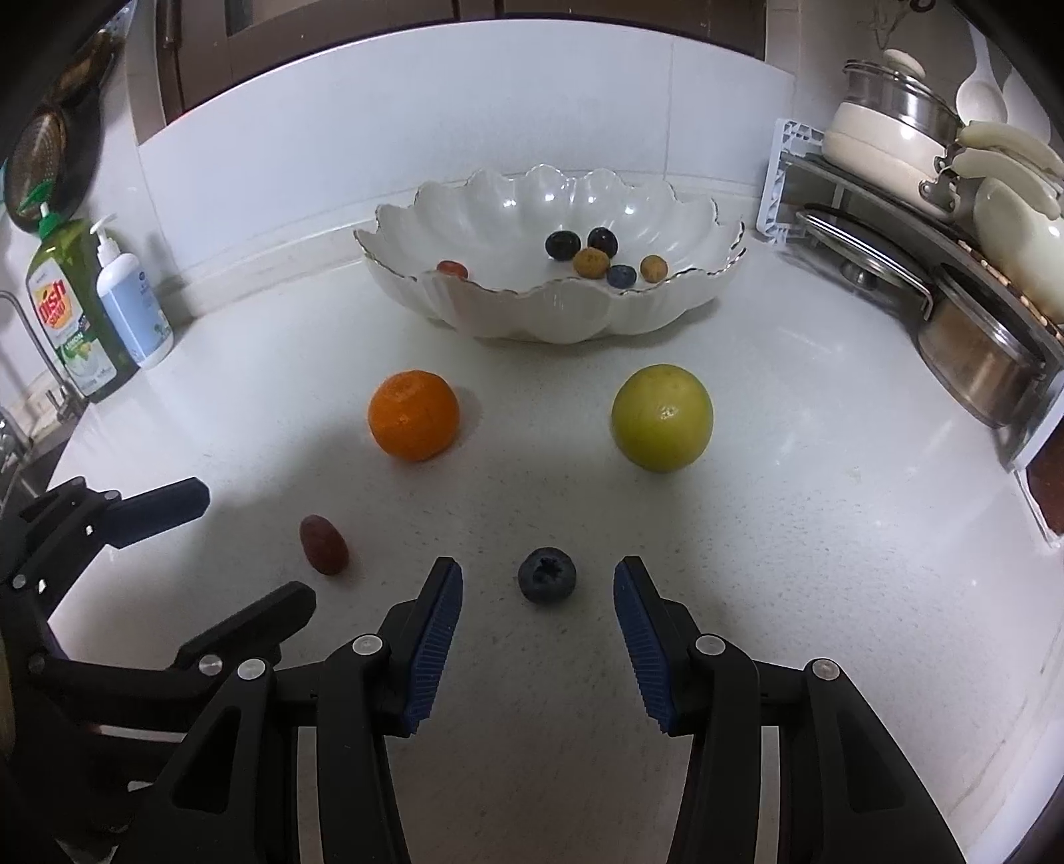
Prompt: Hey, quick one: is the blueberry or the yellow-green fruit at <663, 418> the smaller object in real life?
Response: The blueberry

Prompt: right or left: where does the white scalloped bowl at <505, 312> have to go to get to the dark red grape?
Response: Left

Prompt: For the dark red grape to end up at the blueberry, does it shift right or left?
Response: Right

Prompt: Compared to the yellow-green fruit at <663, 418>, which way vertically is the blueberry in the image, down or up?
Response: Down

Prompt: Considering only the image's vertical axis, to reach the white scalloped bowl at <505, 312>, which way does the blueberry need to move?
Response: Up

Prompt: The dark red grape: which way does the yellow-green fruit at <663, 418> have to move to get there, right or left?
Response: Left

